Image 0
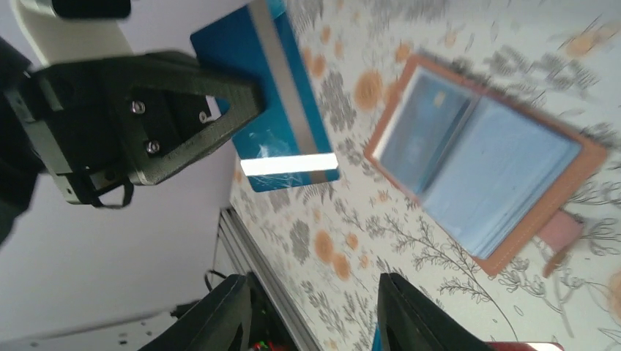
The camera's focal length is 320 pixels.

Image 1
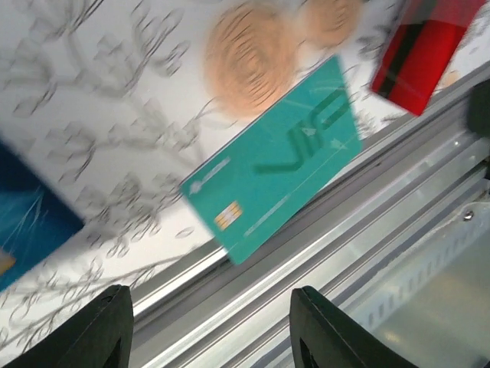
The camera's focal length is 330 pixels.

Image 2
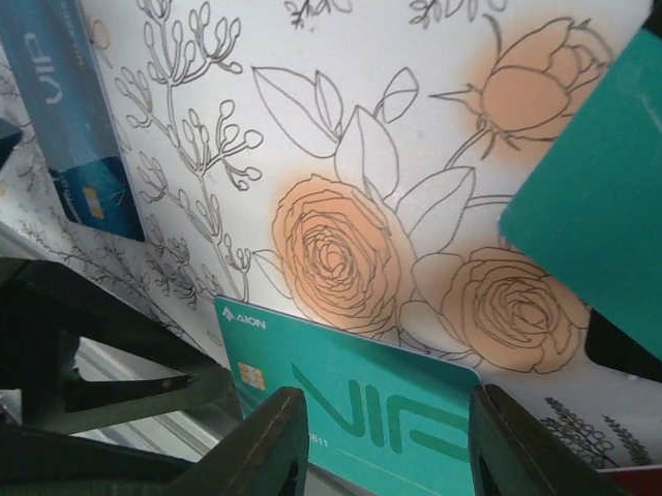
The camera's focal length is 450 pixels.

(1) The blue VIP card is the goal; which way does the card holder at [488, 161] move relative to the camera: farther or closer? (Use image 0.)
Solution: closer
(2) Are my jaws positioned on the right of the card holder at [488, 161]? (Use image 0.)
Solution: No.
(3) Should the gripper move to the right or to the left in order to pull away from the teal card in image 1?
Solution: left
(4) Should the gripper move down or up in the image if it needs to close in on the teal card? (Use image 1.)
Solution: up
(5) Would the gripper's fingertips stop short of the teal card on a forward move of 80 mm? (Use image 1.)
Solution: No.
